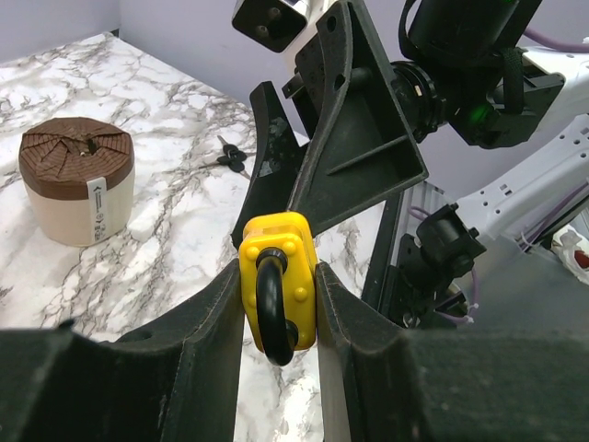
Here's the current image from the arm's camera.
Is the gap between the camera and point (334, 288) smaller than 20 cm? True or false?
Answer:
True
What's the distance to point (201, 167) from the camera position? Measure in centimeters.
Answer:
60.7 cm
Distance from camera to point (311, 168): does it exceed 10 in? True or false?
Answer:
False
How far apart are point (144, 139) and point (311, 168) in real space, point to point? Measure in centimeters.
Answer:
52.3 cm
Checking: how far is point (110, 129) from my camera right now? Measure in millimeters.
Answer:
431 mm
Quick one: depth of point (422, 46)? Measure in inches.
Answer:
9.4 in
